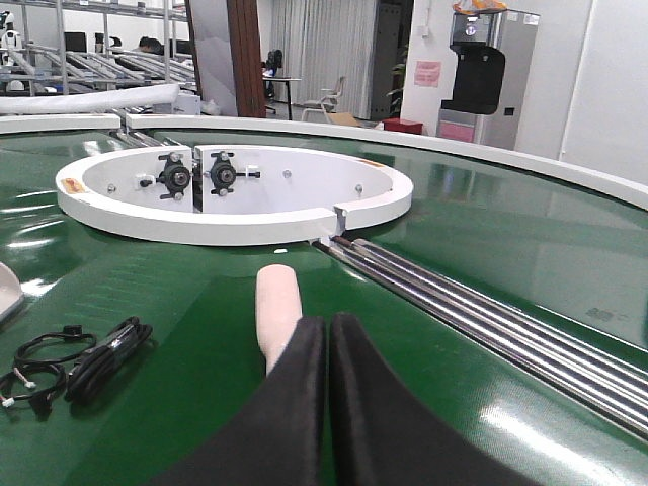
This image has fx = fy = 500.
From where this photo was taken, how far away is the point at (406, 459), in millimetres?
Estimated at 63 millimetres.

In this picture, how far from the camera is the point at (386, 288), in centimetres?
That's 60.6 centimetres.

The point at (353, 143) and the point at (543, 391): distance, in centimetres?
It's about 129.3 centimetres.

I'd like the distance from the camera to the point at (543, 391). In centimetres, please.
42.8 centimetres from the camera.

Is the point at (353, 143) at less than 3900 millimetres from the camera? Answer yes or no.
yes

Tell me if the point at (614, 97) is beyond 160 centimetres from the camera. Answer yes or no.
yes

